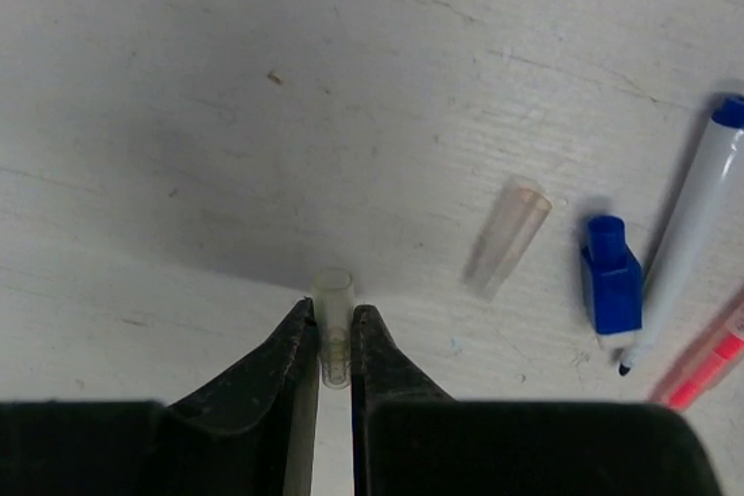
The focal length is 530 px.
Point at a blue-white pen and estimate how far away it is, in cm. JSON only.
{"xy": [727, 143], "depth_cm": 11.8}
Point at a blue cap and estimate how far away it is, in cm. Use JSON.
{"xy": [739, 110], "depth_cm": 11.5}
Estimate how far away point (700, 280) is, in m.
0.150
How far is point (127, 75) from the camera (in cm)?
12.5
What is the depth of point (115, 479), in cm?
3.2
